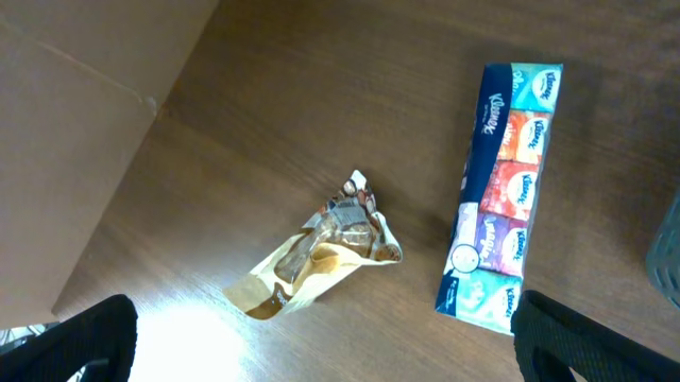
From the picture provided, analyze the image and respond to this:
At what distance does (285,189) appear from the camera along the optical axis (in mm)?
471

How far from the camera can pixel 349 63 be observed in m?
0.48

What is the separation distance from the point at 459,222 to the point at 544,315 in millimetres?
272

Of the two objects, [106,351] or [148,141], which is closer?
[106,351]

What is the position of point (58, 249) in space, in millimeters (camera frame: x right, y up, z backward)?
(-441, -91, -535)

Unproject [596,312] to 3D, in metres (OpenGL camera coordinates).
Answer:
(0.253, -0.120, -0.337)

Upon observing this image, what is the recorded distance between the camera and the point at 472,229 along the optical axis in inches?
13.03

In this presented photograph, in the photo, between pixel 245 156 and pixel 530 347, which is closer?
pixel 530 347

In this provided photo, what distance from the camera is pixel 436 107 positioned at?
16.85 inches

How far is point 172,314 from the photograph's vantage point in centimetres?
49.2

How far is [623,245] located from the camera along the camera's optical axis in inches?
13.39

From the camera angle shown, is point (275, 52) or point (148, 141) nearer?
point (275, 52)

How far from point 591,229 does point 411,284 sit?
194mm

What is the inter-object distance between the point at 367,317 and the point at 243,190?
24.2 cm

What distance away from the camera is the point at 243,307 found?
0.39 m

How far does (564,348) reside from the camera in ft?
0.24

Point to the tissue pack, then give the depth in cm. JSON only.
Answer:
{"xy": [499, 196], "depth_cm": 33.2}

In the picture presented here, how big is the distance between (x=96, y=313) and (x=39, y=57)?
0.50 m
